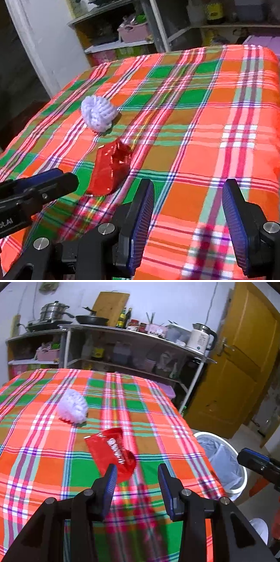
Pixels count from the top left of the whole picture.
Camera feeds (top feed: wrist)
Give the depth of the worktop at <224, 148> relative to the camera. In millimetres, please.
Approximately 251 mm.
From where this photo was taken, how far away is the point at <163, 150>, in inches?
About 11.5 in.
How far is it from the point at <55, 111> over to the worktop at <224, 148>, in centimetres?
Close to 46.0 cm.
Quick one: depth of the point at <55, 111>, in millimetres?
The camera is 562 mm from the point at <55, 111>.
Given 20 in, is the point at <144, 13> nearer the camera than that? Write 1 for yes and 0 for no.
0
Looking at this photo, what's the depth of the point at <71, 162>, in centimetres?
I'd estimate 35.5 cm.
